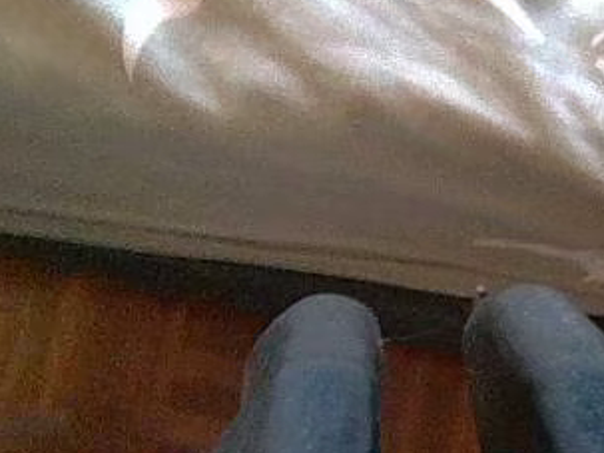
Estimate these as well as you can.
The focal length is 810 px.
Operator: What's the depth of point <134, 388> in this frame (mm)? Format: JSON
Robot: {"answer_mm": 703}
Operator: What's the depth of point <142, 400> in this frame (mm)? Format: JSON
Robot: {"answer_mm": 702}
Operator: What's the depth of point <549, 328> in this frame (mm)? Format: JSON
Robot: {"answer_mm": 79}
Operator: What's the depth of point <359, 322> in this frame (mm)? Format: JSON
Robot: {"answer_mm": 84}
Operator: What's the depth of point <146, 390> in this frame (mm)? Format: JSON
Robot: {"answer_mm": 703}
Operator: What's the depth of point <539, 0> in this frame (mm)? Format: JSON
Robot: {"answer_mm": 250}
